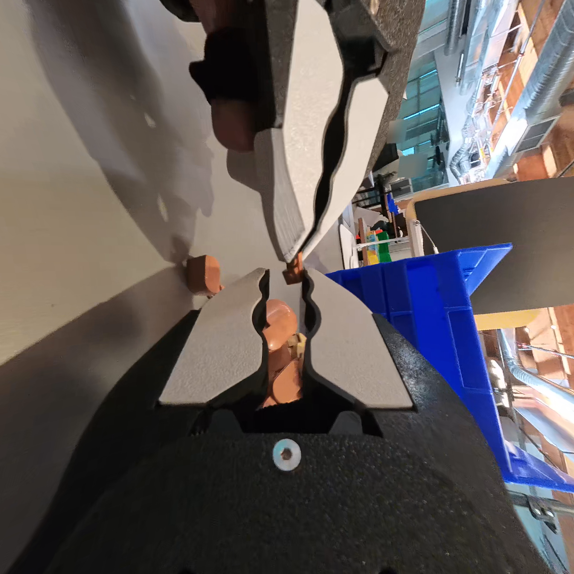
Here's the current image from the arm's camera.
Not the pixel distance, the real one: how far is the point at (x=541, y=297) from the loose brown brick @ (x=201, y=278)?
Answer:
723 mm
What depth would a depth sensor at the camera report for the loose brown brick @ (x=201, y=278)?
Answer:
152 mm
How much distance separates the camera from the point at (x=45, y=437)?
Answer:
91 mm
Depth estimate for the point at (x=21, y=276), please.
Answer:
91 mm
depth check: the point at (x=471, y=12) vs the point at (x=154, y=113), which is farther
Answer:
The point at (x=471, y=12)
